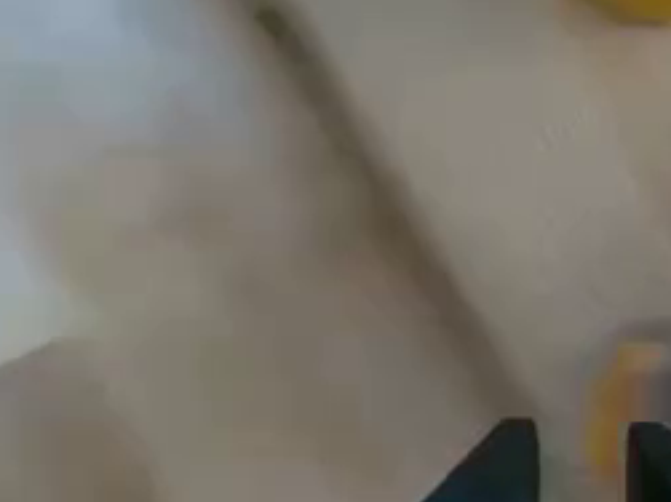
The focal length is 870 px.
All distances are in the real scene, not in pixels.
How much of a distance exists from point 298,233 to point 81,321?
0.049 metres

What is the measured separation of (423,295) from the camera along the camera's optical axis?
205 mm

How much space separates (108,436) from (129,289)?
3.1 cm

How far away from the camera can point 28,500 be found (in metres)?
0.190

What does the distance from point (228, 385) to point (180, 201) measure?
42 millimetres

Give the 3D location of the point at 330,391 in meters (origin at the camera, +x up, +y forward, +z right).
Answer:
(-0.032, 0.200, -0.001)

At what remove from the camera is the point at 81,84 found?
0.660 ft

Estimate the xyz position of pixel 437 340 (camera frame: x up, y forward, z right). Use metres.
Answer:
(-0.021, 0.204, 0.024)

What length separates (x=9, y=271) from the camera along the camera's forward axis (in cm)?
19.5

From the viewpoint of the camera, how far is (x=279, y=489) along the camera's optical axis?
196 mm

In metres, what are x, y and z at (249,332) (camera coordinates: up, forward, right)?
(-0.018, 0.199, -0.018)

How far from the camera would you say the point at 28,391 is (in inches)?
7.57

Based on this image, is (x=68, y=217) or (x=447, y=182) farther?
(x=68, y=217)

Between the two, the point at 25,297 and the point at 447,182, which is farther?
the point at 25,297

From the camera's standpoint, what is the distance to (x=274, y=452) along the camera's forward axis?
19.7 centimetres

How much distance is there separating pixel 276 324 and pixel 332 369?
0.053ft

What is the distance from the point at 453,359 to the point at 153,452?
69 mm

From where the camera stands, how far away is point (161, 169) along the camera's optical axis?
0.660 feet

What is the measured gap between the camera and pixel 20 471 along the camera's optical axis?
0.190 m
